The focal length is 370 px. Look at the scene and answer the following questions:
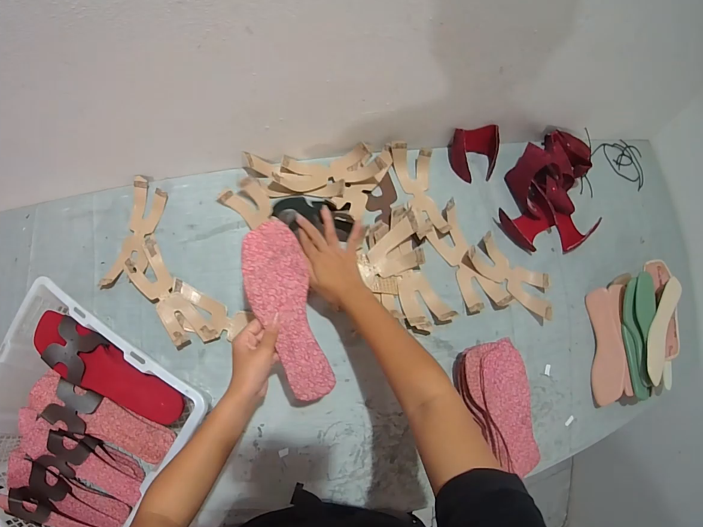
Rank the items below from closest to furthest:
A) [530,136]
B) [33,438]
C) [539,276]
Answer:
[33,438] → [539,276] → [530,136]

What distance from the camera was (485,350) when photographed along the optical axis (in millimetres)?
563

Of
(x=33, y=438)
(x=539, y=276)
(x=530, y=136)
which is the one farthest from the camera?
(x=530, y=136)

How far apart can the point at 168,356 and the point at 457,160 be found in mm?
652

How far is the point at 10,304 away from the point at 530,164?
1137 mm

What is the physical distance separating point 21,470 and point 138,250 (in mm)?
483

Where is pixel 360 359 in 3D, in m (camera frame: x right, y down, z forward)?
(0.020, 0.162, 0.615)

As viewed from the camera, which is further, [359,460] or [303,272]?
[359,460]

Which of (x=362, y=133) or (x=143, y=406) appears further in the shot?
(x=362, y=133)

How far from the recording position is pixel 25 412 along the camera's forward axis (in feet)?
1.373

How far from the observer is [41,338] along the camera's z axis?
383 mm

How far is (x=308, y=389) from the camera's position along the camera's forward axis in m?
0.478

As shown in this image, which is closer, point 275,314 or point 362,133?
point 275,314

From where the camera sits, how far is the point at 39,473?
0.371m

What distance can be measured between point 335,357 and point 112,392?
359 mm

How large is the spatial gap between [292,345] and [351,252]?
17.1 centimetres

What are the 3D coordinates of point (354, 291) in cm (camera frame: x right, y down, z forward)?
(0.5, 3.8, 51.5)

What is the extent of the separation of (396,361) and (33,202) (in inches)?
32.11

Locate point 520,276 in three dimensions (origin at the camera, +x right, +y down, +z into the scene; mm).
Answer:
(337, 32, 676)

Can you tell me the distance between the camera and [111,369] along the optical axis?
42.6 cm

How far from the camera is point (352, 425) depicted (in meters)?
0.582

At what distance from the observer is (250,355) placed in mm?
437

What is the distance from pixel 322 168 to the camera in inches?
26.68
